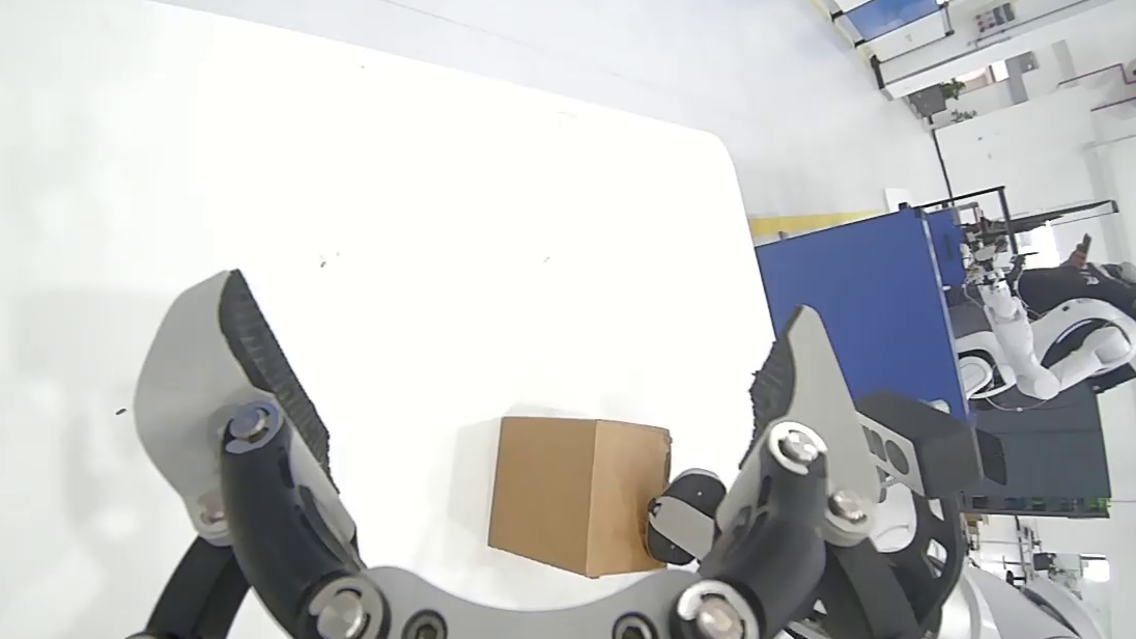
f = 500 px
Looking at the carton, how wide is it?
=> 3.7in.
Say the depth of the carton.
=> 10.8in.
